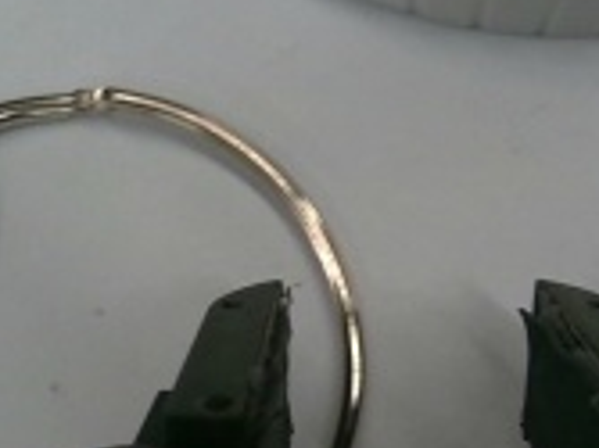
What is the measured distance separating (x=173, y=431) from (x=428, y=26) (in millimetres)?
82

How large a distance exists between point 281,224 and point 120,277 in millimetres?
26

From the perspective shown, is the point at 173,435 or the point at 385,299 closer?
the point at 173,435

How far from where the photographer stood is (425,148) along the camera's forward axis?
0.122 metres

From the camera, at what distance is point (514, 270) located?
0.117 metres

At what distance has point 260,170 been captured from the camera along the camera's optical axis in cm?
12.3

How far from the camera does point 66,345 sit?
4.75 inches

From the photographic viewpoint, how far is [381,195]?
12.1cm

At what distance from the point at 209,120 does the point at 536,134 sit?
0.167 feet

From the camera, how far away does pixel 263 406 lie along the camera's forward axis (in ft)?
0.248

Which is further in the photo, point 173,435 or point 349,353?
point 349,353

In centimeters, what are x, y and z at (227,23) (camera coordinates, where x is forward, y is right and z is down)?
(13.0, -1.1, -3.2)

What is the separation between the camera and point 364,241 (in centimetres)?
12.0

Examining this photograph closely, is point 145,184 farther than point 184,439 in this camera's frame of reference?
Yes

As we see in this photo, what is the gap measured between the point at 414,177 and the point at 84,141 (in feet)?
0.172

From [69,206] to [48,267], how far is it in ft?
0.033

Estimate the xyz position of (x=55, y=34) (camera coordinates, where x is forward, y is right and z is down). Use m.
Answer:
(0.132, -0.039, -0.030)

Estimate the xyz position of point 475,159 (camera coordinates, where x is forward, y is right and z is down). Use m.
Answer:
(0.121, 0.027, -0.010)

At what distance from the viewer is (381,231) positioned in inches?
4.72

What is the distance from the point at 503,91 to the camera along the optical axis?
123 millimetres

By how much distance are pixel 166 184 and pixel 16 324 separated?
32 mm
